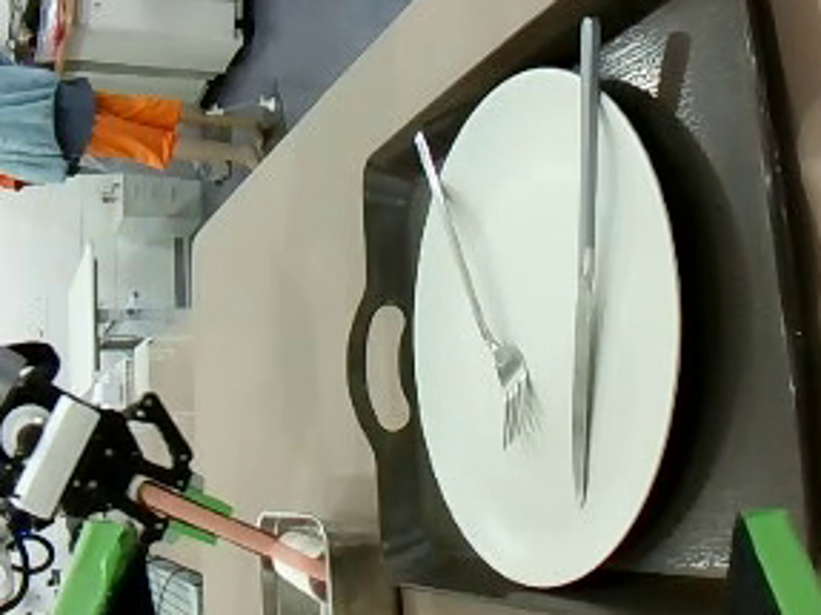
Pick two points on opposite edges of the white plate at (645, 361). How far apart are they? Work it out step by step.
True span ≈ 25.5 cm
Edge pixels: (546, 70), (546, 584)
Span in pixels = 584 - 70 = 514 px
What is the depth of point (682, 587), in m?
0.428
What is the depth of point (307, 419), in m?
0.908
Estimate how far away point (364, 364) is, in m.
0.766
